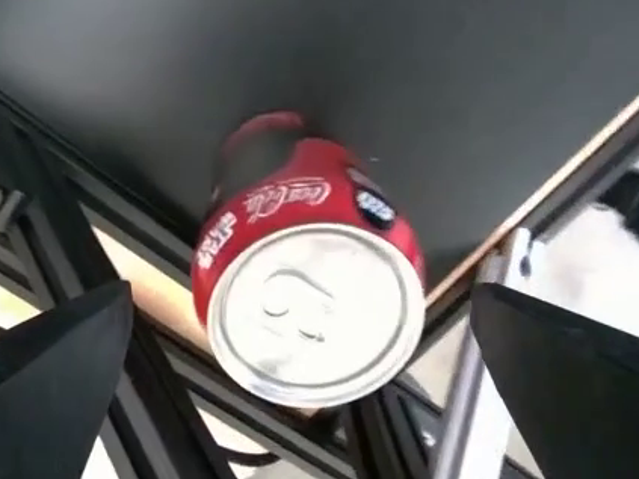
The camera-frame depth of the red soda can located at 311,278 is 14 cm.
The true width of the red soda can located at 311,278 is 7 cm.
